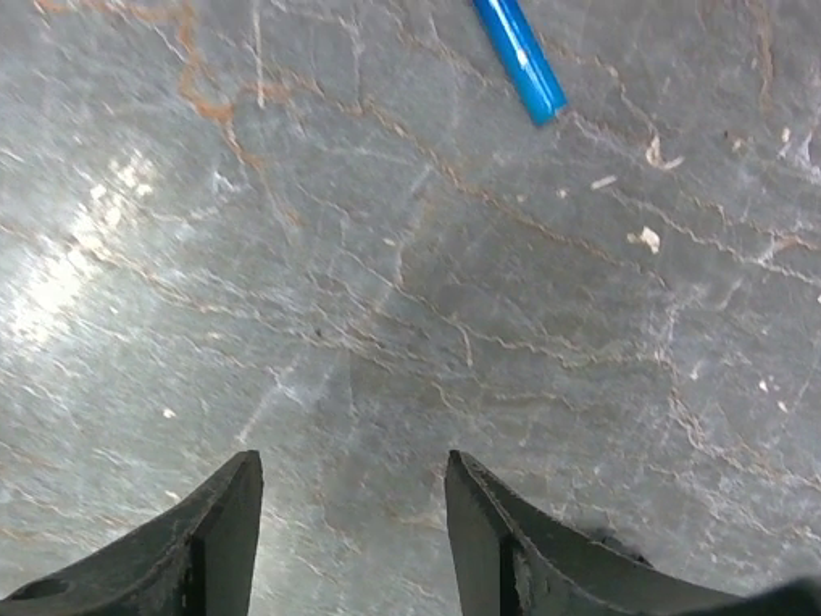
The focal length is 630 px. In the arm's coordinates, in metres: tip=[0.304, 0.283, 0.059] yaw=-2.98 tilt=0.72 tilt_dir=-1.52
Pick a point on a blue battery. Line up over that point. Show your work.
Blue battery: at (518, 55)
Spot straight below the gripper: (336, 422)
Gap right in the image ≈ 0.049 m
Gap up in the image ≈ 0.103 m
Image right, in the arm's axes = (cos(yaw), sin(yaw)) = (cos(-2.98), sin(-2.98)) = (-0.987, -0.161)
Image up, in the arm's axes = (-sin(yaw), cos(yaw)) = (0.161, -0.987)
Move = gap right · image right + gap up · image up = 0.049 · (-0.987, -0.161) + 0.103 · (0.161, -0.987) = (-0.032, -0.110) m
New position = tip + move = (0.304, 0.283) + (-0.032, -0.110) = (0.272, 0.173) m
Length of the move = √((-0.032)² + (-0.110)²) = 0.115 m
Already lined up (within 0.02 m)? 0.115 ≥ 0.02, so no
